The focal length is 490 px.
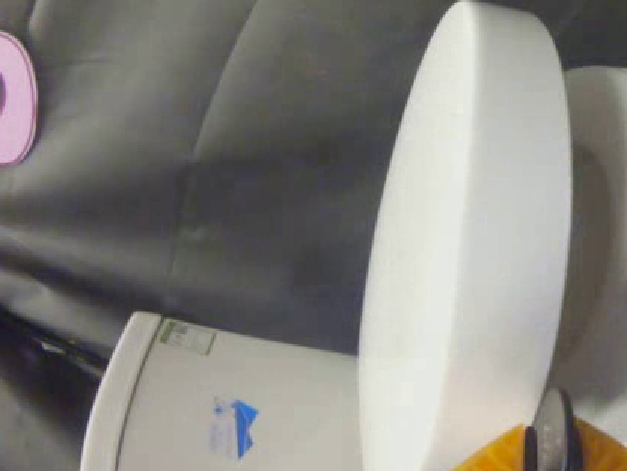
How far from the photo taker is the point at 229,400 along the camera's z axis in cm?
50.7

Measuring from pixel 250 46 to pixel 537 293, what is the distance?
60.1 centimetres

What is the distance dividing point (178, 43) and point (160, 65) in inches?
1.82

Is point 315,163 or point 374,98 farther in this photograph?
point 315,163

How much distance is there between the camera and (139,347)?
55.1cm

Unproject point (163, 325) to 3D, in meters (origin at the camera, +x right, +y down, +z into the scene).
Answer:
(-0.198, 0.119, 0.597)

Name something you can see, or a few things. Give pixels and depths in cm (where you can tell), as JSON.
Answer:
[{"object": "white toilet lid", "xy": [458, 270]}, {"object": "tank", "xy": [220, 452], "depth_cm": 45.1}, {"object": "black cloth wall", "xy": [293, 29], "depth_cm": 59.8}]

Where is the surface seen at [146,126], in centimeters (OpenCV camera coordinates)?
(-27.4, -18.1, 72.3)

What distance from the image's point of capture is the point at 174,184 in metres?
0.784

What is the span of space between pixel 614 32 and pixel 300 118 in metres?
0.445

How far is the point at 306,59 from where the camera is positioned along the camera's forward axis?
2.036 ft

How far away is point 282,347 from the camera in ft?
1.858

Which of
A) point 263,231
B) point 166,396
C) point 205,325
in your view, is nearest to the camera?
point 166,396

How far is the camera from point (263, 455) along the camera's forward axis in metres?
0.450

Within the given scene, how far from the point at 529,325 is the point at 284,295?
0.792 metres

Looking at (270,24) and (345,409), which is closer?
(345,409)

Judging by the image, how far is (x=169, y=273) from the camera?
90.8 cm

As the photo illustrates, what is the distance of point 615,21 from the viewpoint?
50.2 cm
